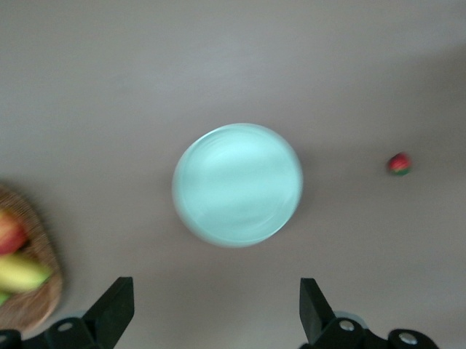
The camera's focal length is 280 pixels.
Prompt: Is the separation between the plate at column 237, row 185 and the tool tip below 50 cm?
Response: yes

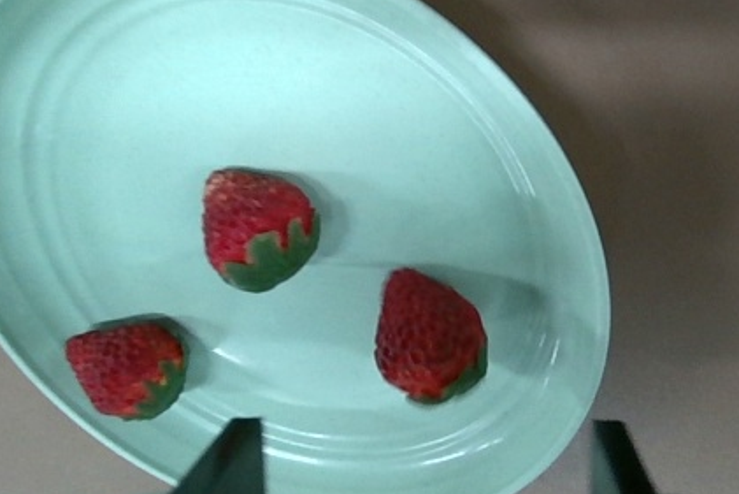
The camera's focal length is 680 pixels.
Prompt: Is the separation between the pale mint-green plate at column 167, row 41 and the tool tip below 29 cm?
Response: yes

